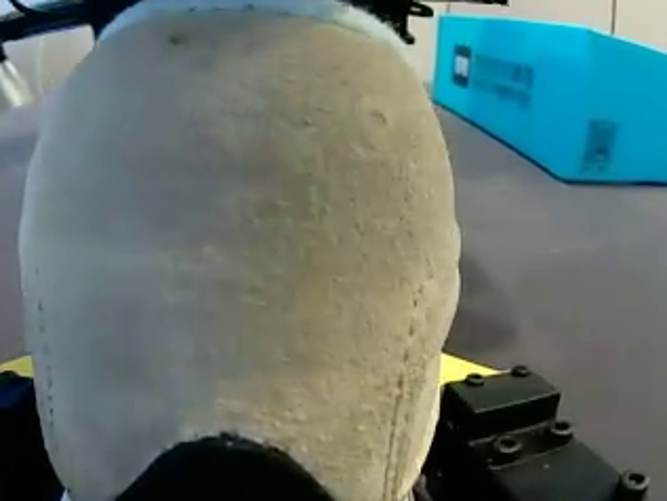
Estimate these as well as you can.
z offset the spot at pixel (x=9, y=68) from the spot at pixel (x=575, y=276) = 75.6 cm
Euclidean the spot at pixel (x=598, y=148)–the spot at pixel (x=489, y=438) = 38.6 cm
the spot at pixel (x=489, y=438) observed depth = 7.5 cm
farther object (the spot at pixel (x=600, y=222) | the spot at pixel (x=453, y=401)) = The spot at pixel (x=600, y=222)
